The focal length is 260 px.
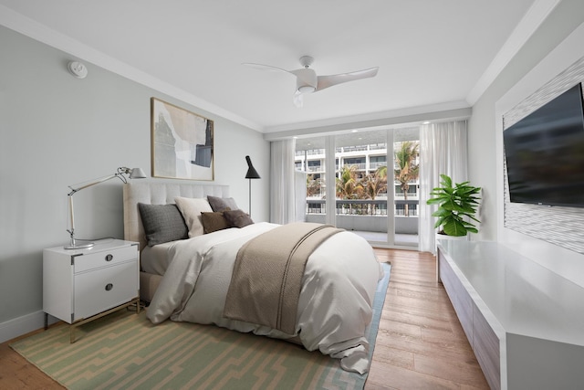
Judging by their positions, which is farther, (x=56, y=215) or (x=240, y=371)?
(x=56, y=215)

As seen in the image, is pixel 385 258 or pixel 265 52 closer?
pixel 265 52

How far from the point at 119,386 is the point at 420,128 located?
4.93 m

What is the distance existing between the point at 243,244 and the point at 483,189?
333 cm

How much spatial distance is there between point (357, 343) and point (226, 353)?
0.86m

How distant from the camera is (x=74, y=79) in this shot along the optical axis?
7.73 feet

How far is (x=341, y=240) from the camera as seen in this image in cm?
248

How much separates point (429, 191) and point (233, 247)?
11.9ft

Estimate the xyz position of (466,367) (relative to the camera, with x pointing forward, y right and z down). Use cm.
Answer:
(158, 106, 105)

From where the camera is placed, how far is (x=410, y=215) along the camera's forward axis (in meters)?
4.86

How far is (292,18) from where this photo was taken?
2.05 meters

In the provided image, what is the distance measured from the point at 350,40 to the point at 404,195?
3.20 meters

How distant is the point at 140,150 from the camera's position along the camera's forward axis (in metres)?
2.93

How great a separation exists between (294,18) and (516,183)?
232 cm

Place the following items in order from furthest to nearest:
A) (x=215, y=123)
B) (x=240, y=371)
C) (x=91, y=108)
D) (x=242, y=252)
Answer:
(x=215, y=123), (x=91, y=108), (x=242, y=252), (x=240, y=371)

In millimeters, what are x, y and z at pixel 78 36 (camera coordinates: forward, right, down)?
(2246, -1843, -1374)

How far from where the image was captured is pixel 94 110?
250 cm

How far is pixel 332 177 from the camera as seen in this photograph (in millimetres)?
5293

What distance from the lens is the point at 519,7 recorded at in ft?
6.40

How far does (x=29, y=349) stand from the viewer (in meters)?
1.80

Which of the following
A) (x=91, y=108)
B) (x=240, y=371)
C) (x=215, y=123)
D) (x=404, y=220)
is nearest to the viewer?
(x=240, y=371)

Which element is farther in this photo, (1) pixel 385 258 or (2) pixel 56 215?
(1) pixel 385 258

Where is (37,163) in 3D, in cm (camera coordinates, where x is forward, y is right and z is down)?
(210, -206, -25)
